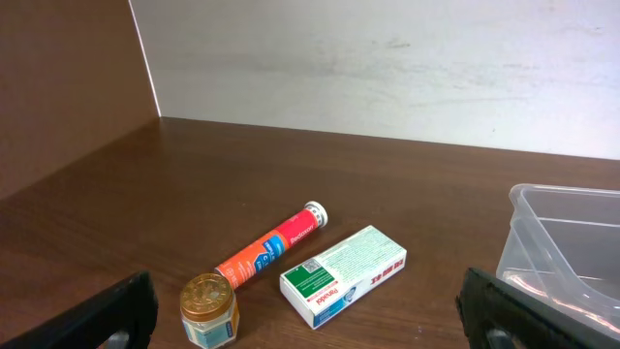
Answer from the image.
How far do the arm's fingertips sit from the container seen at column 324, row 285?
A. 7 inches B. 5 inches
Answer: A. 7 inches
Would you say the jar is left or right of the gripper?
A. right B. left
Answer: B. left
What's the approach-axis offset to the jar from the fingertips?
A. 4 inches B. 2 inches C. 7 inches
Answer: A. 4 inches
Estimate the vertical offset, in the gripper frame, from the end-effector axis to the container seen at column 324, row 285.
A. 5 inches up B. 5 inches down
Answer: B. 5 inches down
